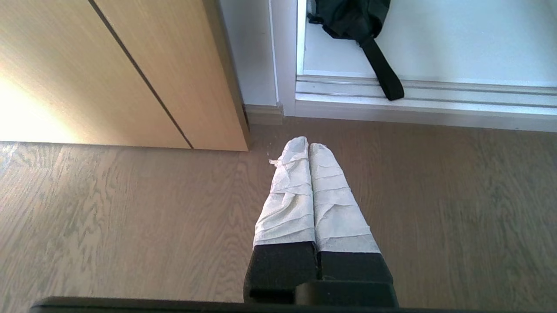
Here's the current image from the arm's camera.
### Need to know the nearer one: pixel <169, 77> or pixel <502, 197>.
pixel <169, 77>

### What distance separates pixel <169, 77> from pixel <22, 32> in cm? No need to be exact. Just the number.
22

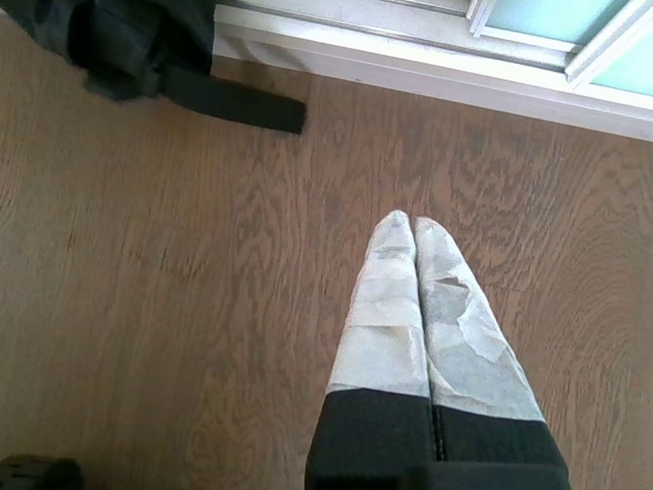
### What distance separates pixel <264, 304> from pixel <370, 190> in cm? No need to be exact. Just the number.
20

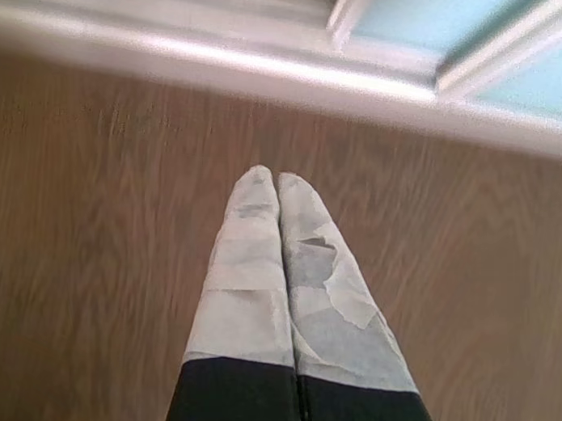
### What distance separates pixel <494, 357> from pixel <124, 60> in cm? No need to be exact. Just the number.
56

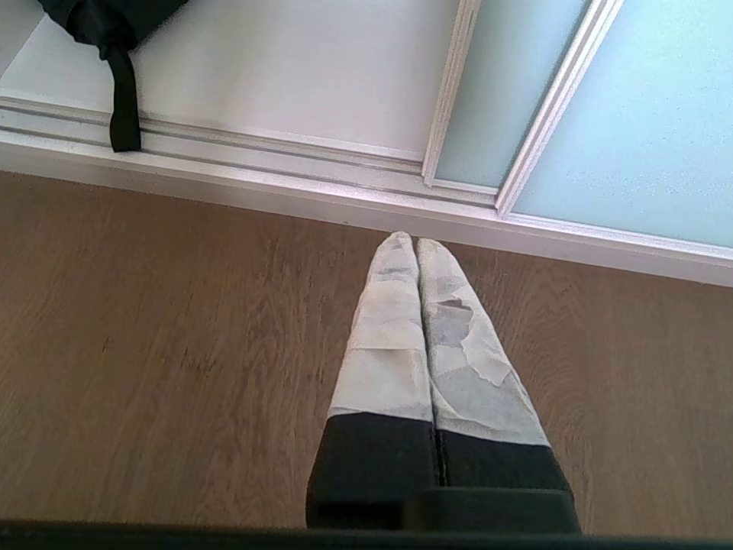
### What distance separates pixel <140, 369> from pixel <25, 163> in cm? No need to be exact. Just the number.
43

